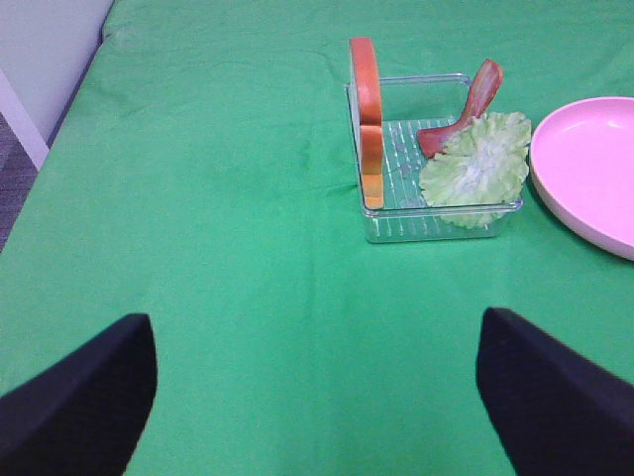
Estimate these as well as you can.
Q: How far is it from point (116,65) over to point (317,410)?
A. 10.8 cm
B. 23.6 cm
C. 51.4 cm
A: C. 51.4 cm
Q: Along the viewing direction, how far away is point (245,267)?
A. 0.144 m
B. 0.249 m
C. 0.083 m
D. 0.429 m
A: D. 0.429 m
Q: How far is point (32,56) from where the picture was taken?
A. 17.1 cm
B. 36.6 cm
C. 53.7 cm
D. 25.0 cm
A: C. 53.7 cm
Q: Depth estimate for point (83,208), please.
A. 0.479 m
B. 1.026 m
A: A. 0.479 m
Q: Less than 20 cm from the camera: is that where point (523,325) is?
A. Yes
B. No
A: A. Yes
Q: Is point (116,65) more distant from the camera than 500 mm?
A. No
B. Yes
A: B. Yes
